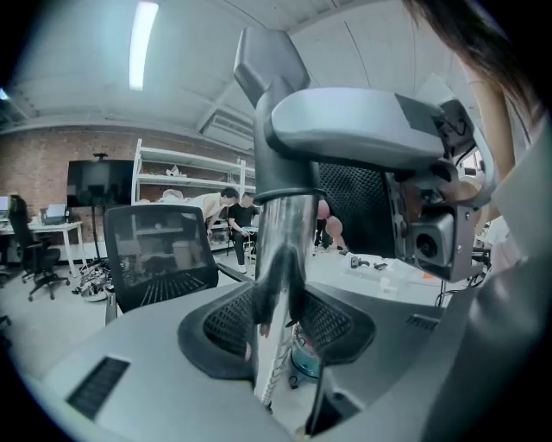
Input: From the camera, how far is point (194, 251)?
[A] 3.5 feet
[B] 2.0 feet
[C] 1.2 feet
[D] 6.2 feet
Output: B
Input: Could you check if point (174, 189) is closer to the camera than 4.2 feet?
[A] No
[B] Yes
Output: A
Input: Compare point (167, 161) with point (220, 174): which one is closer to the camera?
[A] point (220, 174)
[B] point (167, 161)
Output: B
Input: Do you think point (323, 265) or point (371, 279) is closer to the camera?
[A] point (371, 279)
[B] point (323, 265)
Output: A
